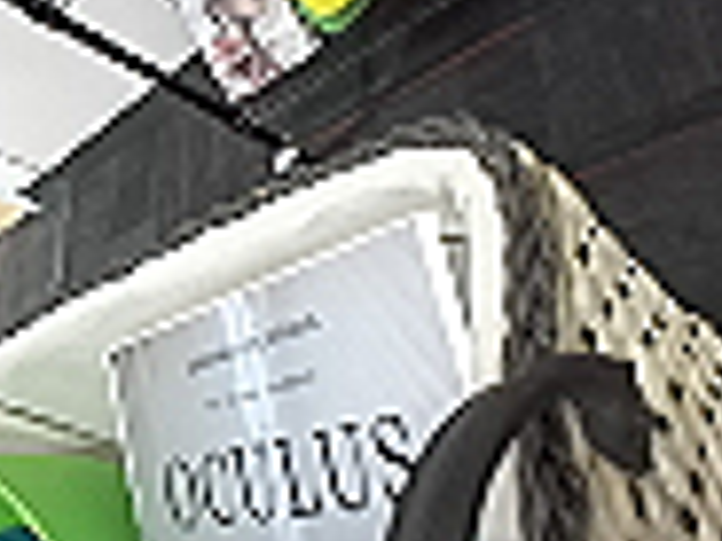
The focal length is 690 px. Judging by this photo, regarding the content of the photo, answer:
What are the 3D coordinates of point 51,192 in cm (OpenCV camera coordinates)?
(-100.7, -25.6, 212.7)

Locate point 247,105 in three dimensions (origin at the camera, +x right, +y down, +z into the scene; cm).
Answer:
(-19.5, -27.9, 115.6)

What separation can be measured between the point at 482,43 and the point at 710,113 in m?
0.392

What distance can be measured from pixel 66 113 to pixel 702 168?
4.844 feet

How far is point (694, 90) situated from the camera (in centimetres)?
92.1

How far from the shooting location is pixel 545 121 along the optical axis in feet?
3.431

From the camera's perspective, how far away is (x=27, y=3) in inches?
36.01

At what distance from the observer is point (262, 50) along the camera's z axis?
1.098 m

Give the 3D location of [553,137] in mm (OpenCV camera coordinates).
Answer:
(271, -190, 1031)

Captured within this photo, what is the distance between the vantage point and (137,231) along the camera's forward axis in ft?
5.623

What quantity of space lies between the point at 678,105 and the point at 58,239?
67.02 inches

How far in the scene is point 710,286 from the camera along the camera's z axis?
0.838 m

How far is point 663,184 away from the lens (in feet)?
2.993

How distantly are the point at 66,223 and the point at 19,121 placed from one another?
0.365 m

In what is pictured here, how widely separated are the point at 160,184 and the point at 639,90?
115.1 cm

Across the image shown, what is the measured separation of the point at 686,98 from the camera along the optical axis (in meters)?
0.926

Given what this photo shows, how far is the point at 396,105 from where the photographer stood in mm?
1253
